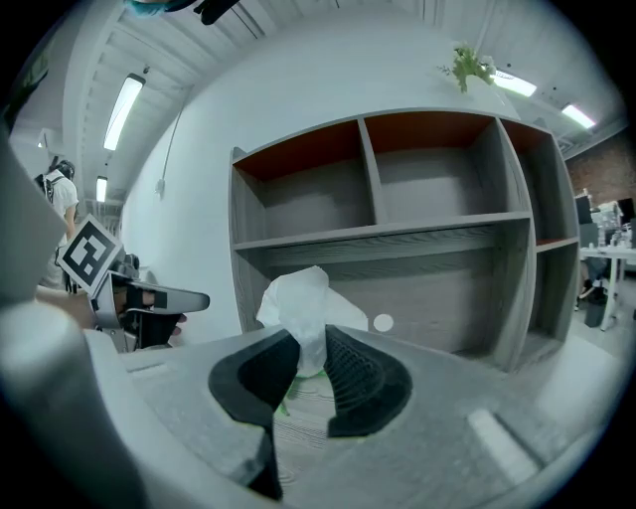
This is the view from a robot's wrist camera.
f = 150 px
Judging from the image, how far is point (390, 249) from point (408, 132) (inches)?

roughly 10.1in

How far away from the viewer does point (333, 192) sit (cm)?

The camera is 36.6cm from point (333, 192).

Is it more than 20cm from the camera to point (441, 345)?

yes

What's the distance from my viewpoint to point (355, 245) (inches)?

The camera is 13.2in from point (355, 245).

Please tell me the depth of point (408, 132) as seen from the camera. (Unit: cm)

The camera is 23.5cm from point (408, 132).

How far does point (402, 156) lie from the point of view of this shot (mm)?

About 305mm.

